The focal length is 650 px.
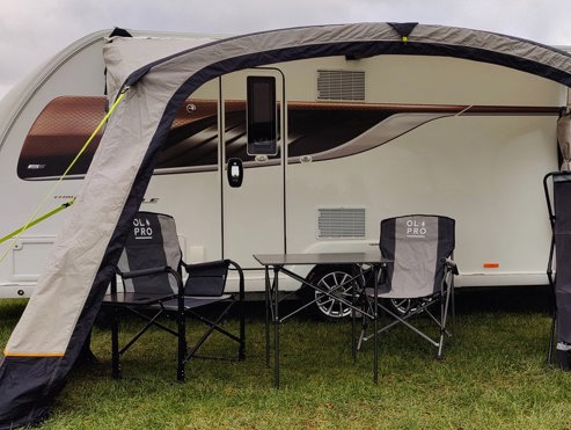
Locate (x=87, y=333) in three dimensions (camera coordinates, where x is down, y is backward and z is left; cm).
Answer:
(59, -332, 98)

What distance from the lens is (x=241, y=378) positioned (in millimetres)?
3899

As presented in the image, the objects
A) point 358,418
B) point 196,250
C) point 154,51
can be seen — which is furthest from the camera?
point 196,250

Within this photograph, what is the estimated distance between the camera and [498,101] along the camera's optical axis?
209 inches

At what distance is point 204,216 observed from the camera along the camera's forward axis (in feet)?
17.0

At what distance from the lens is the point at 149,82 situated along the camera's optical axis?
11.6 feet

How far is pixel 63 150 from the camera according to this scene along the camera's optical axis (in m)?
5.15

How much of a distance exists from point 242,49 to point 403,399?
208cm

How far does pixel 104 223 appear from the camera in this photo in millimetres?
3353

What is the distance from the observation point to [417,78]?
5.28 metres

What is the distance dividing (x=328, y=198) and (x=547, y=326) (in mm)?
2076

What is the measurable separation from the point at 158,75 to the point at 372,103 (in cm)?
222

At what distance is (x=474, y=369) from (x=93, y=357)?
2.48 m

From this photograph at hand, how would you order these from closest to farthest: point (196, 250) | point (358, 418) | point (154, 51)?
point (358, 418) → point (154, 51) → point (196, 250)

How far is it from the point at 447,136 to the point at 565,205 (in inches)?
59.9

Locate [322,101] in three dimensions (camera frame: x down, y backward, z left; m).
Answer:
(-0.92, -5.25, -0.30)

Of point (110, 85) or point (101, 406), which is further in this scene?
point (110, 85)

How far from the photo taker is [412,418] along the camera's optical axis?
308cm

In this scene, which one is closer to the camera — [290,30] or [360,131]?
[290,30]

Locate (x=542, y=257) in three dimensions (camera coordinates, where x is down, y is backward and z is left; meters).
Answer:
(0.36, -5.29, -2.18)

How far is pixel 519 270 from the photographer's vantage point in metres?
5.29

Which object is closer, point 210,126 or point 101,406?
point 101,406

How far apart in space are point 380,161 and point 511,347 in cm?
181
